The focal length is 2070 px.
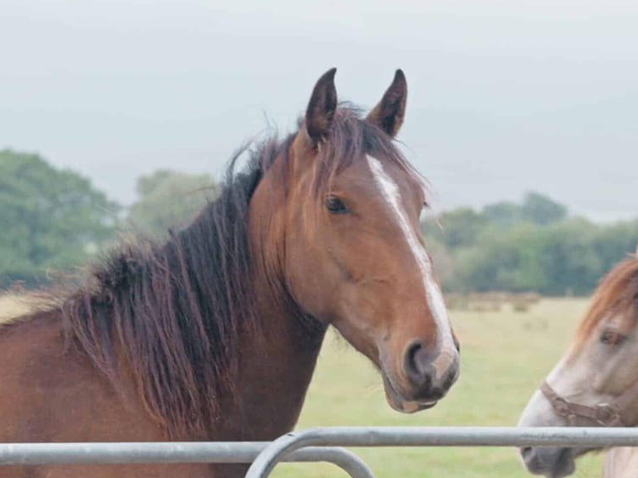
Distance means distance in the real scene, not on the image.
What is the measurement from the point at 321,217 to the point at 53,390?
1.01m

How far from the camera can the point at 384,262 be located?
6312mm

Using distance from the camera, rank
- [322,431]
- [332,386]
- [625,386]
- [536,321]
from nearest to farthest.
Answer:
[322,431], [625,386], [332,386], [536,321]

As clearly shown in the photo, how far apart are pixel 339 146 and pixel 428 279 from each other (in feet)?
2.34

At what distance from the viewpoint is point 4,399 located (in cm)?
635

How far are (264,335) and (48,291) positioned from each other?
843 mm

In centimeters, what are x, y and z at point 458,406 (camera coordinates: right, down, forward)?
(196, 235, 2906)

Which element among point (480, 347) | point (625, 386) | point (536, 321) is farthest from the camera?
point (536, 321)

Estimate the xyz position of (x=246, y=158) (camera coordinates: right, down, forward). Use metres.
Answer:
(-0.26, -0.29, 7.36)

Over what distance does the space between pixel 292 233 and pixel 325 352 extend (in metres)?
42.0

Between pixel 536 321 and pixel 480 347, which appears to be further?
pixel 536 321

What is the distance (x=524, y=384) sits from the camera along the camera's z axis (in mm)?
35677

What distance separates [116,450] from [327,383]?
33193mm

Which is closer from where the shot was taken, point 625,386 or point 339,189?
point 339,189

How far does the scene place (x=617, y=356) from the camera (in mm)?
9152

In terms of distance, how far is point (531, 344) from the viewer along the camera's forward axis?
55.6m

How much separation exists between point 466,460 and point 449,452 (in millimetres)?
928

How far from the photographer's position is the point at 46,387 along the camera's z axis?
640cm

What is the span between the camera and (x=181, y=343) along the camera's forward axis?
670 cm

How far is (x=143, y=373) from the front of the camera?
21.6ft

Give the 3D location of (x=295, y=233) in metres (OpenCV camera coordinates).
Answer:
(-0.08, -0.02, 6.74)

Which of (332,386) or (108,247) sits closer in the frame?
(108,247)

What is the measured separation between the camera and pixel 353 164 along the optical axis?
6636 mm
